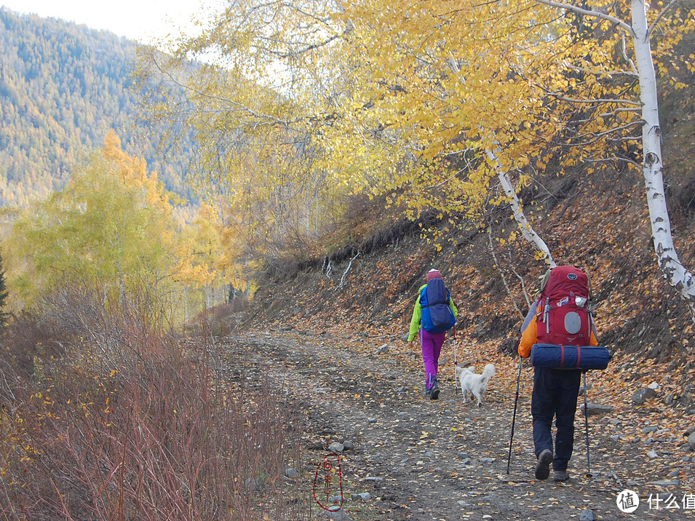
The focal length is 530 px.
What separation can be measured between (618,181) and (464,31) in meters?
6.35

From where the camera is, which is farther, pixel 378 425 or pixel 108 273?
pixel 108 273

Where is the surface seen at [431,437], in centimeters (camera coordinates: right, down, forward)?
(97, 205, 613)

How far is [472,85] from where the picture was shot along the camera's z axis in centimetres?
664

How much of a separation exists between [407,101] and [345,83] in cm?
603

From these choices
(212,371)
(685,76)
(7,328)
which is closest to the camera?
(212,371)

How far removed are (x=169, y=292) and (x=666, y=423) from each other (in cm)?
574

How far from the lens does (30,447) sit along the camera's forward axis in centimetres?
407

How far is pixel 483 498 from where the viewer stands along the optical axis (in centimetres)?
431

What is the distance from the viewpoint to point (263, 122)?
41.4 feet

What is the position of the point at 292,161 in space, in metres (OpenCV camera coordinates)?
(-1.41, -2.52, 13.57)

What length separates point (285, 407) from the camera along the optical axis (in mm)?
7308

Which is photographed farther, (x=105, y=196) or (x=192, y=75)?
(x=105, y=196)

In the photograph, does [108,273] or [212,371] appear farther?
[108,273]

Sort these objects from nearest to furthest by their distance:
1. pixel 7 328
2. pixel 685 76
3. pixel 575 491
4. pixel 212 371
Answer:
pixel 575 491, pixel 212 371, pixel 685 76, pixel 7 328

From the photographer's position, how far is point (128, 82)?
13074mm

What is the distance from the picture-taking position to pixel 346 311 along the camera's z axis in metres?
17.4

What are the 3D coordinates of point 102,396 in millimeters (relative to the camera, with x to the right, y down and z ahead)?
(-2357, 1315, 5116)

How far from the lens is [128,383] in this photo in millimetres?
4526

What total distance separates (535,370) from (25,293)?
30487 mm

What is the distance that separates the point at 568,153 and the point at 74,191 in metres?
27.3

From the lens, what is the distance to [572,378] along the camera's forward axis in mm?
4560

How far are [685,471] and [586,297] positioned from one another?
1.68 meters
